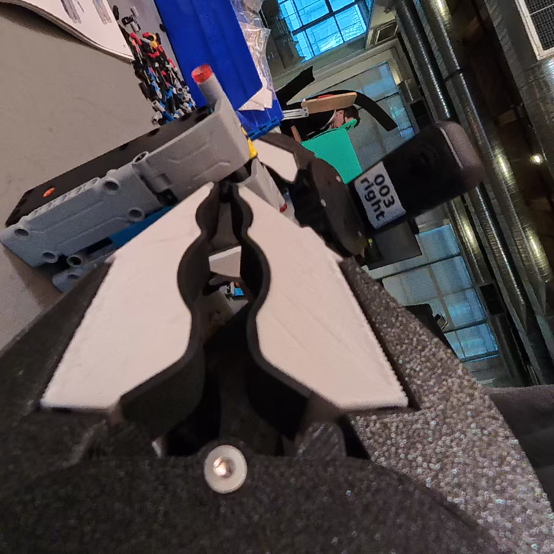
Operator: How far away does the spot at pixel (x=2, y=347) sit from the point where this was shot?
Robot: 5.6in.
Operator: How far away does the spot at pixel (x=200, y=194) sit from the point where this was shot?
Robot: 4.6in.
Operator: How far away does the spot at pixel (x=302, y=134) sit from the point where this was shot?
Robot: 107.8in.
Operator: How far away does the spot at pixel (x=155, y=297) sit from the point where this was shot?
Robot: 3.3in.
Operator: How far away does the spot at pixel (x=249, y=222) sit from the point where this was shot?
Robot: 4.3in.
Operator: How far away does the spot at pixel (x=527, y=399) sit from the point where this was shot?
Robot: 13.6in.
